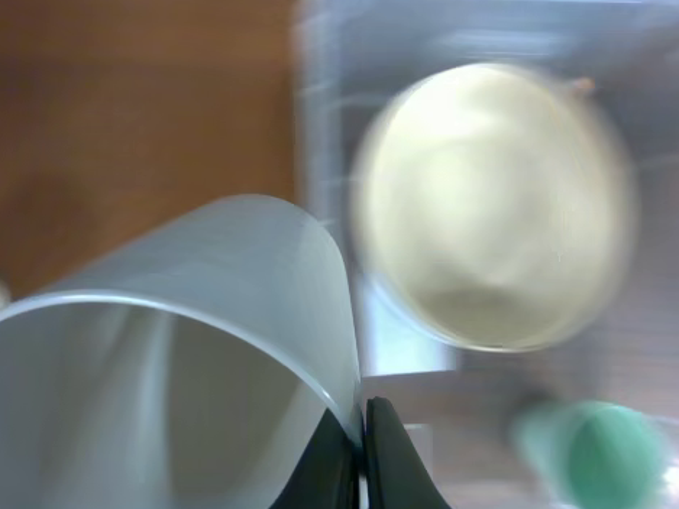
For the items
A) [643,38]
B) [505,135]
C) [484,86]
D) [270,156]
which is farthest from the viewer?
[643,38]

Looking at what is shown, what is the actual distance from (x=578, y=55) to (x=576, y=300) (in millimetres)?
242

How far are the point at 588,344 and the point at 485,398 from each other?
0.10 m

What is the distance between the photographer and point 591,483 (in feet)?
0.98

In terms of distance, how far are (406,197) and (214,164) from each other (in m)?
0.16

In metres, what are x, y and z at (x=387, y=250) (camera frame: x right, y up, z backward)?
(0.035, 0.003, -0.341)

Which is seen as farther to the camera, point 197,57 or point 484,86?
point 197,57

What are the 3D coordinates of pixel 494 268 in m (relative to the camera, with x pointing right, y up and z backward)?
(0.128, -0.011, -0.382)

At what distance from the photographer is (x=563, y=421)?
0.33 meters

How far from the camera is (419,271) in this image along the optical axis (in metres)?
0.36

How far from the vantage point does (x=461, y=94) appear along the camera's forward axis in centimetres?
34.3

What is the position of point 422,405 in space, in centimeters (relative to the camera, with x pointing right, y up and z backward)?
(6.7, -12.3, -37.8)

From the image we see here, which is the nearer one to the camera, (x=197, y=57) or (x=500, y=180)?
(x=500, y=180)

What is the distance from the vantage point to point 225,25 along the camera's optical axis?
41.2 centimetres

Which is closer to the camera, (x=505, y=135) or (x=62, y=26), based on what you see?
(x=505, y=135)

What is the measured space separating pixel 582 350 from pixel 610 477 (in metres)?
0.12

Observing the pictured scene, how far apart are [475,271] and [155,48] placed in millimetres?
328

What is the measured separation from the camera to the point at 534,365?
386 millimetres

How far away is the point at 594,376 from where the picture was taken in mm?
387

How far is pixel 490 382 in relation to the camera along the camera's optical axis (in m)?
0.38

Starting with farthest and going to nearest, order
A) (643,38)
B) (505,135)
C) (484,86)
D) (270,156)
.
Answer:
(643,38), (270,156), (505,135), (484,86)

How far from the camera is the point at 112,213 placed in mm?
387

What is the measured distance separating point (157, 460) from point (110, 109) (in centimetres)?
35.0
